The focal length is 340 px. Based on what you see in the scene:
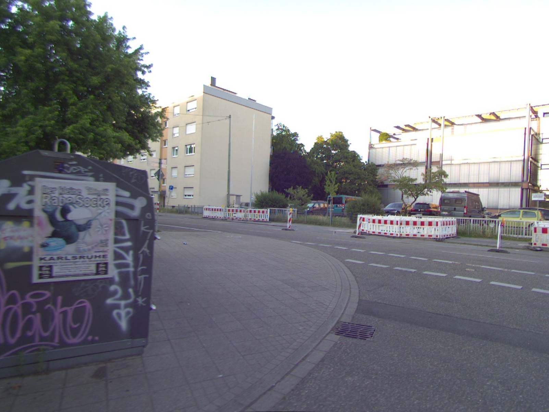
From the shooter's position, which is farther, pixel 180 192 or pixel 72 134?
pixel 180 192

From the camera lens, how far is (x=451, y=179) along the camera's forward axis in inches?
2186

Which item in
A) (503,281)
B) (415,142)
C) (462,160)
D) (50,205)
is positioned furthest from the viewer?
(415,142)

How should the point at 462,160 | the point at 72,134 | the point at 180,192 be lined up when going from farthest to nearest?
the point at 462,160 > the point at 180,192 > the point at 72,134

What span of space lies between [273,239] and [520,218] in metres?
15.9

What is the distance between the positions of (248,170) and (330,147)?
2058 centimetres

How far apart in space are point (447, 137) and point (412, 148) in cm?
601

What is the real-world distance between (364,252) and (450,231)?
12.1 metres

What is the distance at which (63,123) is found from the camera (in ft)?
52.8

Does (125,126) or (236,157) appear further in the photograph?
(236,157)

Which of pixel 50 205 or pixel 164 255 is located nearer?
pixel 50 205

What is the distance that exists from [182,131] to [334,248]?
1582 inches

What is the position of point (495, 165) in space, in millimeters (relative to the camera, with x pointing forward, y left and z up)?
(51042, -33975, 5978)

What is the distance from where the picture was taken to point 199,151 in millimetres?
43478

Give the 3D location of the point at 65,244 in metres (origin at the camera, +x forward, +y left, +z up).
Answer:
(2.92, 1.78, -0.32)

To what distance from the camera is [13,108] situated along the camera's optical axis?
16062 mm

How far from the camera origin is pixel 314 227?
2258 cm

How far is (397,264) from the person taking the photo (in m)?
8.23

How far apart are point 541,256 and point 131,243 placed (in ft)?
45.2

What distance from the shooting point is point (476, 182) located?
53054mm

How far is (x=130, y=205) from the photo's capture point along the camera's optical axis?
312 cm

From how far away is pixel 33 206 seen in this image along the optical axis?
110 inches

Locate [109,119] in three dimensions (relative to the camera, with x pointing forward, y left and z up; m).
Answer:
(17.07, 8.22, 4.13)
